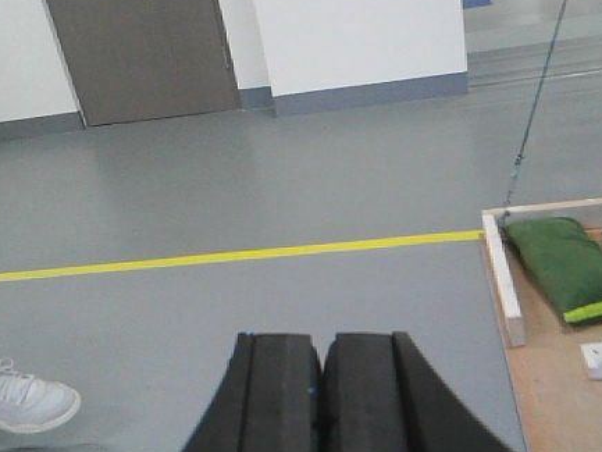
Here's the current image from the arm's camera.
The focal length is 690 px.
### Taking depth into account, what's the distance between the spot at pixel (166, 253) and the spot at pixel (346, 394)?
A: 1.56 m
B: 2.23 m
C: 1.09 m
D: 0.76 m
B

### Taking depth into account, what's the distance between the spot at pixel (216, 36) and the spot at pixel (184, 320)?
A: 2.07 m
B: 0.71 m
C: 1.21 m
A

### Taking depth into account, what's the distance between the spot at pixel (120, 441) and the spot at pixel (385, 212)?
A: 1.12 m
B: 1.92 m
A

